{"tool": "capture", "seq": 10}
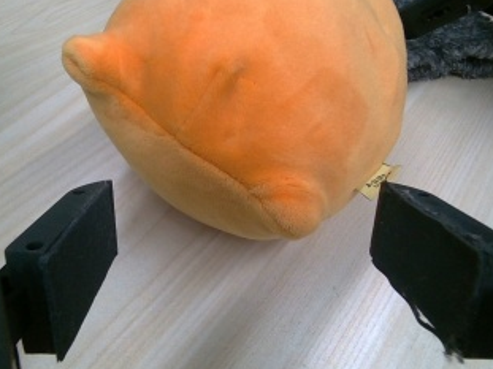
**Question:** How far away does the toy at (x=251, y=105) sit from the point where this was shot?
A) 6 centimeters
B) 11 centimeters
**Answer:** B) 11 centimeters

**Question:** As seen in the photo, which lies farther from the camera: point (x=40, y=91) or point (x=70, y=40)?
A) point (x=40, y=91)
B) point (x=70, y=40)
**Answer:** A) point (x=40, y=91)

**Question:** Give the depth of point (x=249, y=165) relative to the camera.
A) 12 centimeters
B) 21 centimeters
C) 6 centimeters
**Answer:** A) 12 centimeters

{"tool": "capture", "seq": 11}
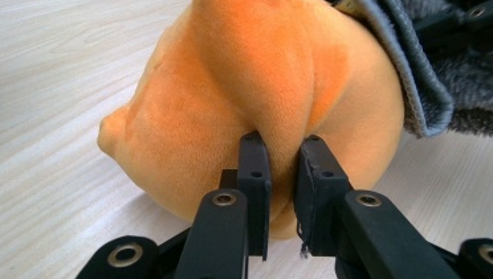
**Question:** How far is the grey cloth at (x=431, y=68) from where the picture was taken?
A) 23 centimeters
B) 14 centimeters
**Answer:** B) 14 centimeters

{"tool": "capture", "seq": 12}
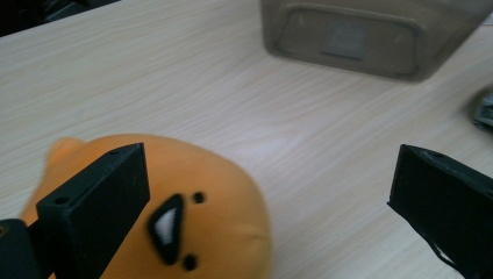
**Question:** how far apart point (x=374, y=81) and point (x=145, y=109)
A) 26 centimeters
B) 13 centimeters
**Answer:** A) 26 centimeters

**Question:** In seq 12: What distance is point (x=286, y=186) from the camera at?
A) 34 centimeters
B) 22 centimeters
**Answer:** B) 22 centimeters

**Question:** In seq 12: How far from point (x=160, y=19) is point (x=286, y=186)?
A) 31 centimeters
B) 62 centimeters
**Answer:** A) 31 centimeters

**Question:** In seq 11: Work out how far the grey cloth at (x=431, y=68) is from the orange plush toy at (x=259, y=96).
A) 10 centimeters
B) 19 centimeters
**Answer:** A) 10 centimeters

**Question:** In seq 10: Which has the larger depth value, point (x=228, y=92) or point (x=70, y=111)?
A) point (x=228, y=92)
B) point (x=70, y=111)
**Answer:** B) point (x=70, y=111)

